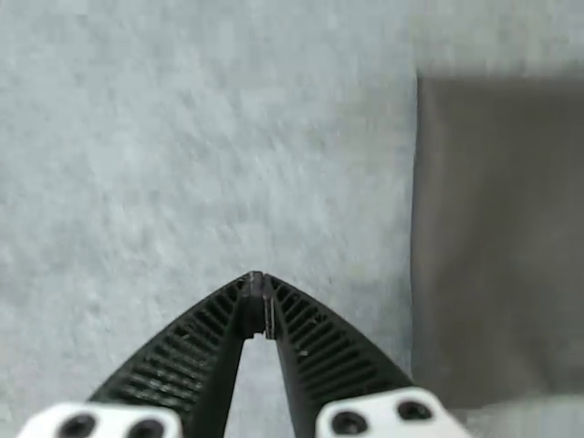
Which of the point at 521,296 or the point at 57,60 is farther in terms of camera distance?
the point at 521,296

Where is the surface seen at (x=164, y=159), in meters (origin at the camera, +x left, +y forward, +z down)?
(0.052, 0.184, -0.025)

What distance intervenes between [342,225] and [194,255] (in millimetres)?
71

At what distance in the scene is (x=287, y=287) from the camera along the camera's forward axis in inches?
4.59

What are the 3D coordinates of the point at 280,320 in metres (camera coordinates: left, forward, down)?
(0.001, 0.104, 0.026)

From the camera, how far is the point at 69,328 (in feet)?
0.681

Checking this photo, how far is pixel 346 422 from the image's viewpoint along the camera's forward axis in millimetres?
74

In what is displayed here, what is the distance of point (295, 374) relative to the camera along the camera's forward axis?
0.291 feet

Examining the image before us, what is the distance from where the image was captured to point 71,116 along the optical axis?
0.586 ft

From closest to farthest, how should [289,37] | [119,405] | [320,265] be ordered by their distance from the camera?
[119,405]
[289,37]
[320,265]

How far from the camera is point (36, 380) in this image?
21.7 centimetres

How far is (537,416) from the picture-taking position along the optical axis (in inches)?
8.99

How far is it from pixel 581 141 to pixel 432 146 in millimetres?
67

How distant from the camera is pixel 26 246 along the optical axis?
0.195 meters

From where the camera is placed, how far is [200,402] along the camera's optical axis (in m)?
0.079

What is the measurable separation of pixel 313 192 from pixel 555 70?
115 millimetres

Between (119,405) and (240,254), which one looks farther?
(240,254)

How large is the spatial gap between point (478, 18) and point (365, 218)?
9.5 centimetres

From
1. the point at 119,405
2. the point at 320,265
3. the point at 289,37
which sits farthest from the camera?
the point at 320,265

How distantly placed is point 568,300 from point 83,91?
9.71 inches

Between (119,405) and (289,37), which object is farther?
(289,37)

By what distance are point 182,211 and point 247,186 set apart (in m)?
0.033

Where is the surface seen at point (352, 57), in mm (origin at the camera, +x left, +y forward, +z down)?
(-29, 174, -66)
